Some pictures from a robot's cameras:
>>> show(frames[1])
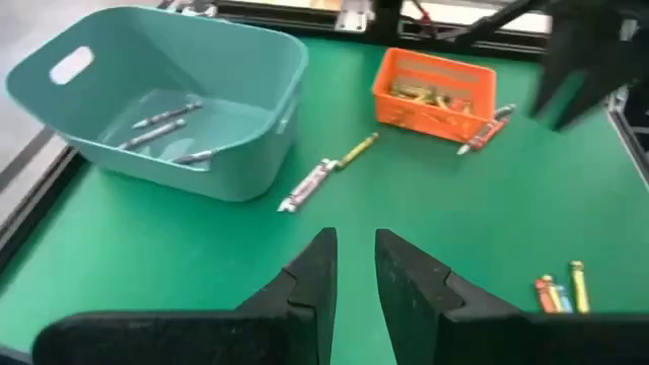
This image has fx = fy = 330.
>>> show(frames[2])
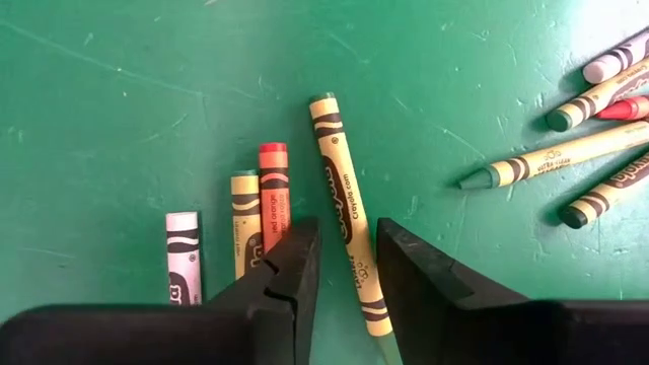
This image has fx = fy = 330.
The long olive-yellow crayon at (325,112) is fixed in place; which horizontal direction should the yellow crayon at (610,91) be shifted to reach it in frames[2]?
Left.

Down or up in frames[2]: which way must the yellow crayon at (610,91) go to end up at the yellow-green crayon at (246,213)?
Down.

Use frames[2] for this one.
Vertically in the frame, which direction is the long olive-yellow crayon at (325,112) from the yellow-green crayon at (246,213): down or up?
Up.

